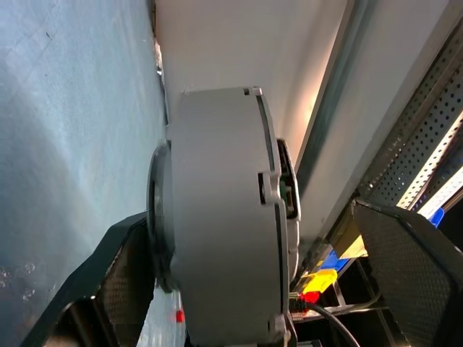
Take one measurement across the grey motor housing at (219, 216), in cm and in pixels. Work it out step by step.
True size ≈ 4.4 cm
Endpoints: (148, 221), (298, 212)
Apparent size = sqrt((298 - 148)^2 + (221 - 212)^2) = 150 px
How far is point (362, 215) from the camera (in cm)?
9.8
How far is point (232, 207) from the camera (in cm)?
7.6
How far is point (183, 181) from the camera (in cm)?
7.6
